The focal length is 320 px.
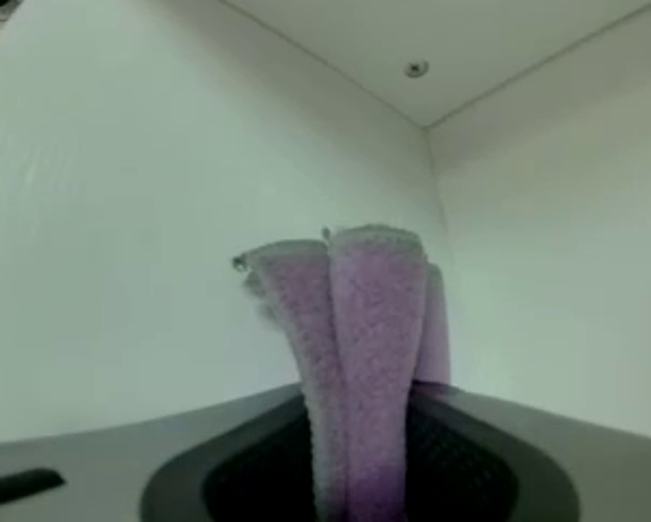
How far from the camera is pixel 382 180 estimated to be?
0.598ft

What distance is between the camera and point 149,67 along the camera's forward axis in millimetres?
104

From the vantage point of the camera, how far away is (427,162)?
0.223 meters

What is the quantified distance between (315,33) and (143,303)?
0.155m

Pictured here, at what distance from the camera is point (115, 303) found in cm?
8.8

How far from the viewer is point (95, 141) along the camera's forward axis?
90mm

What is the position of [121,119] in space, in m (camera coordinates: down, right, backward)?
(-0.046, -0.070, -0.096)

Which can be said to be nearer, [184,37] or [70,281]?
[70,281]

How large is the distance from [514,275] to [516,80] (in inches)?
5.32

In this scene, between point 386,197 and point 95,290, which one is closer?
point 95,290

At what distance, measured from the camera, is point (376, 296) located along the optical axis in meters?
0.094

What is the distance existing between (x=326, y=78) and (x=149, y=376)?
16.8 centimetres

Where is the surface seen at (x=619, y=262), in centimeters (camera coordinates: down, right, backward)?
(0.5, 15.6, -13.4)

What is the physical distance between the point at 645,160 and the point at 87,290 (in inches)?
9.91

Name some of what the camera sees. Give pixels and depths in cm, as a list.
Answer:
- cloth [363,389]: 8.6 cm

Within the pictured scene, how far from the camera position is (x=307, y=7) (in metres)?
0.136

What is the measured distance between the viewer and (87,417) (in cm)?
7.6
